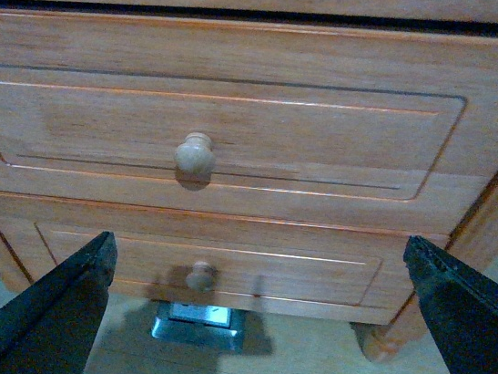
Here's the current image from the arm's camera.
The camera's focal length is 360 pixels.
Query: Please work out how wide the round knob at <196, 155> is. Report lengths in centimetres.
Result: about 2.3 centimeters
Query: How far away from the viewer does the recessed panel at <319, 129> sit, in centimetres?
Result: about 21.2 centimeters
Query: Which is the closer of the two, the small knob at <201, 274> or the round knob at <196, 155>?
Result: the round knob
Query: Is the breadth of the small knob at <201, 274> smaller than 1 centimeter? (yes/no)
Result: no
